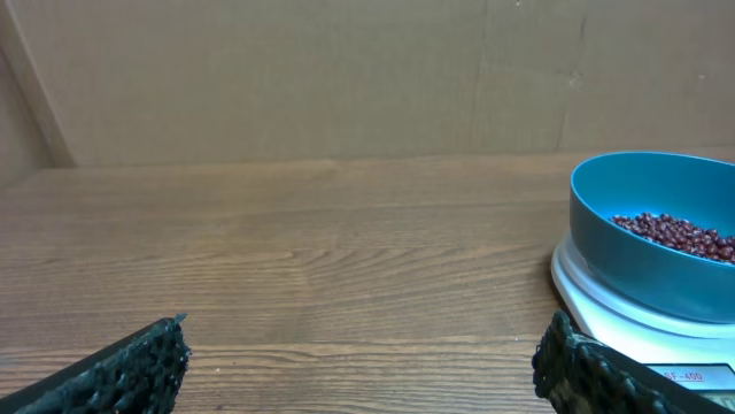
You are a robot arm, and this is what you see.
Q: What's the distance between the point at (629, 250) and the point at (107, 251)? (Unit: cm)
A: About 49.2cm, straight-line.
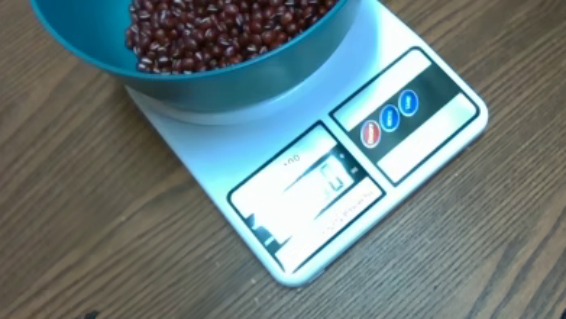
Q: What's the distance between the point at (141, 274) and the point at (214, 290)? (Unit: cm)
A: About 4.4cm, straight-line.
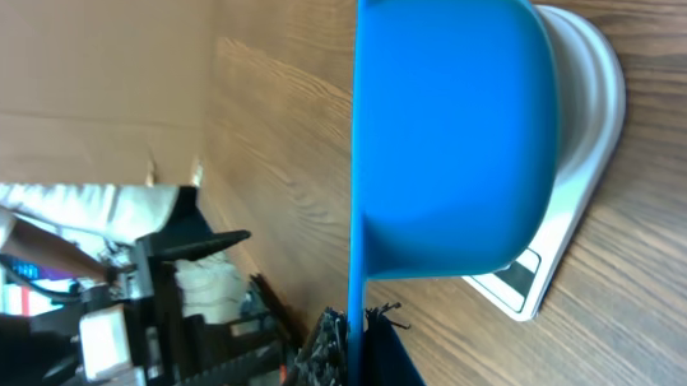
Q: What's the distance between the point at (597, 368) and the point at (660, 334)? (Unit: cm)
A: About 5.2cm, straight-line.
